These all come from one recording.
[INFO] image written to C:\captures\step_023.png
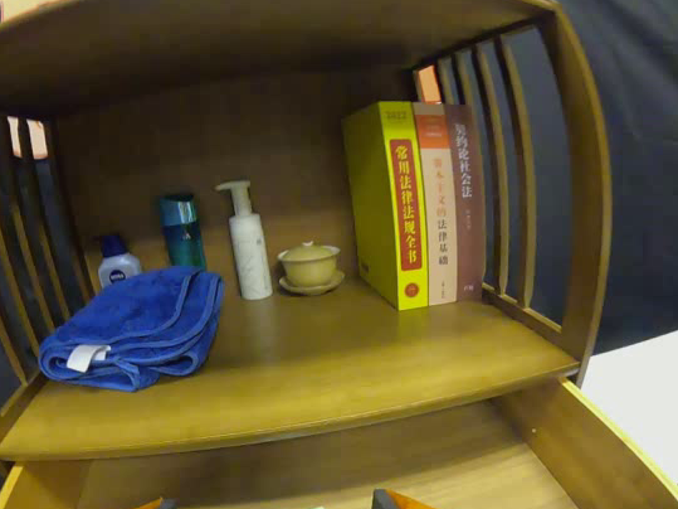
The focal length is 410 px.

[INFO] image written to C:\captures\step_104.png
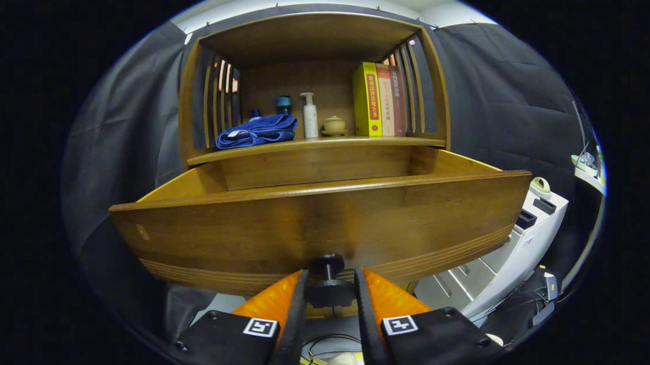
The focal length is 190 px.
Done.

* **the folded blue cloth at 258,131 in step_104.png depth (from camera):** 39.2 cm
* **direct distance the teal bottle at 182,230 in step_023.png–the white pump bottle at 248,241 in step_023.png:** 9.5 cm
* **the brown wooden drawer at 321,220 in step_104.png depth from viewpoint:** 13.0 cm
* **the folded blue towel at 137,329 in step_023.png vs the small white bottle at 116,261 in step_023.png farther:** the small white bottle
